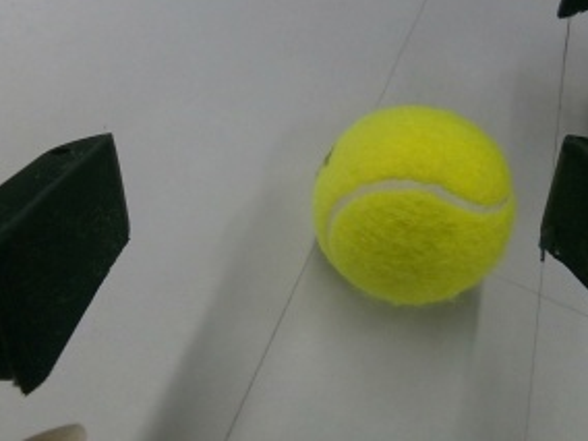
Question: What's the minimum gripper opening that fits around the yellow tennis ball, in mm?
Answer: 62

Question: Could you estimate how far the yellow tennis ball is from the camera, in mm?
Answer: 124

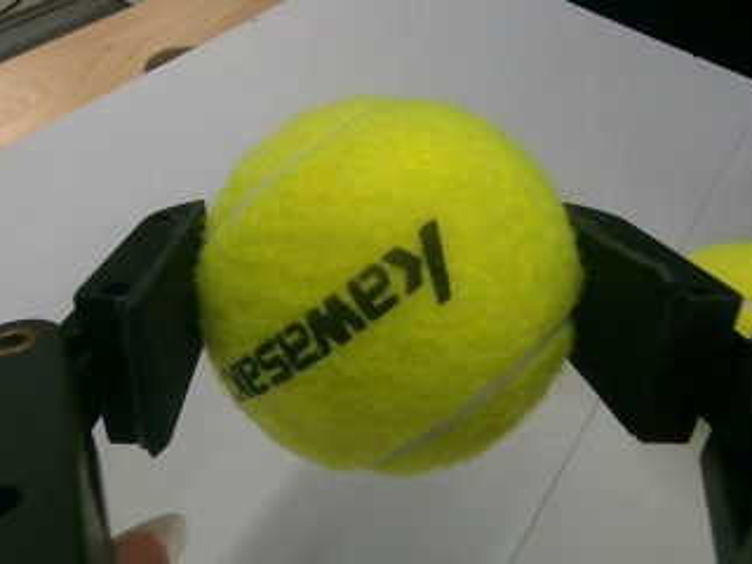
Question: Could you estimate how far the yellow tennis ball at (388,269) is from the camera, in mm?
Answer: 79

